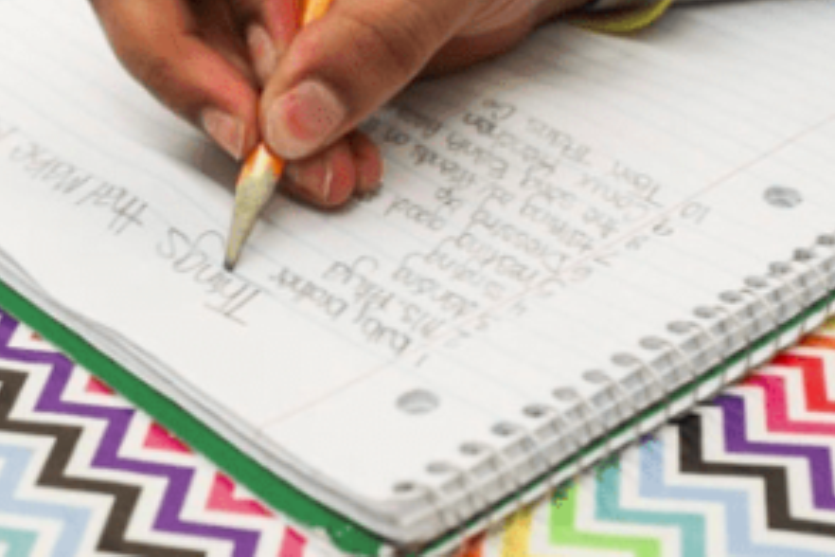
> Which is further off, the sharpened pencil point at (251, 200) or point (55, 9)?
point (55, 9)
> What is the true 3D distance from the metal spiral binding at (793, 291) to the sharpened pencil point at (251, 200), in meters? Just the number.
0.111
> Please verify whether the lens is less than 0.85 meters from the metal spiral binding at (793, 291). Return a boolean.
True
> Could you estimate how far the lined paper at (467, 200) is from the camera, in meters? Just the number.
0.527
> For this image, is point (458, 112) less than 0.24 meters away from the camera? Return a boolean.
False
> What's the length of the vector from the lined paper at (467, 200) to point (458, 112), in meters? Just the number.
0.038
